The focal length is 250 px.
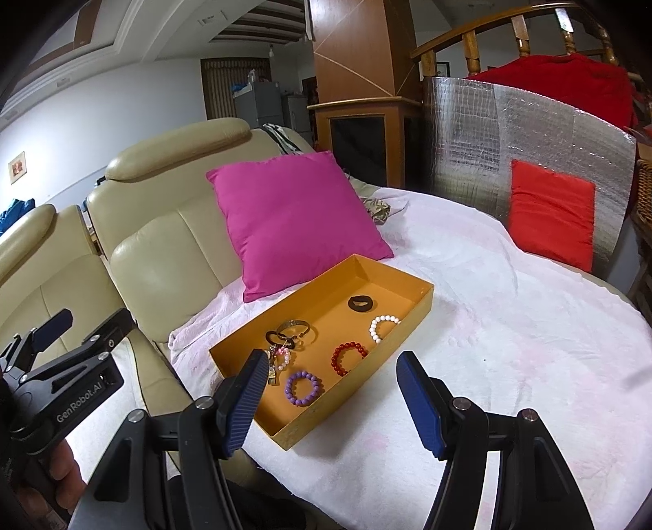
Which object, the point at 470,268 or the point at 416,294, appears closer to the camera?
the point at 416,294

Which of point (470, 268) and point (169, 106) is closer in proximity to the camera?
point (470, 268)

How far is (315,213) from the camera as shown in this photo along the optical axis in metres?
0.563

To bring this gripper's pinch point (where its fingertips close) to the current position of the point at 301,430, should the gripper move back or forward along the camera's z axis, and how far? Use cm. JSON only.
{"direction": "forward", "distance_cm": 15.7}

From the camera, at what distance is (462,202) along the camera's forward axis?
1002 millimetres

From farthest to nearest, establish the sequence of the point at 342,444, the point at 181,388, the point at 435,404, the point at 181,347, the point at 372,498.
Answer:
the point at 181,347 > the point at 181,388 > the point at 342,444 > the point at 372,498 > the point at 435,404

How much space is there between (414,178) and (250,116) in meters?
3.819

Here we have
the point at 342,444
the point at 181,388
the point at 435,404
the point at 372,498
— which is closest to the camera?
the point at 435,404

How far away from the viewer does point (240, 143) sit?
73.6cm

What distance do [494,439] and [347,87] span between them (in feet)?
3.772

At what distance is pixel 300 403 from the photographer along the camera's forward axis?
334 millimetres

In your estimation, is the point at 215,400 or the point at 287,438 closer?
the point at 215,400

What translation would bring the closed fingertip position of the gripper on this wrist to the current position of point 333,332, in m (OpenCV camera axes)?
(0.004, 0.044, 0.316)

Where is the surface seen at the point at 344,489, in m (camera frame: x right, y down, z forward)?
(0.019, 0.262, 0.248)

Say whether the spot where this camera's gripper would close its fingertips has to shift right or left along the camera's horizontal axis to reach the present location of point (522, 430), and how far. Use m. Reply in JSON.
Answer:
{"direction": "right", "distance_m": 0.065}

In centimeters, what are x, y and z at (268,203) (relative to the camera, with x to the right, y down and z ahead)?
(-13.8, -18.9, 53.2)

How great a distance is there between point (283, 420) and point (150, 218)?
0.601 m

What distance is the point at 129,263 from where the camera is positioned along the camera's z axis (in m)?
0.467

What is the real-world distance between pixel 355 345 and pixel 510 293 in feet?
1.260

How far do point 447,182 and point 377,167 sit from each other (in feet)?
1.133

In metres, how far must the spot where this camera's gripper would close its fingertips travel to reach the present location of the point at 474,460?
0.090

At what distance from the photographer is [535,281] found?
48.8 cm

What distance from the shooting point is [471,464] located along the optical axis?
0.048m

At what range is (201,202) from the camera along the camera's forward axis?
0.581m

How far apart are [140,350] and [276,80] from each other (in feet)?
18.096

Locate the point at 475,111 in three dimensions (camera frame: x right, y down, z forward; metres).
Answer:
(0.598, -0.724, 0.707)

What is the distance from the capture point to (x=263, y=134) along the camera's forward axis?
0.832m
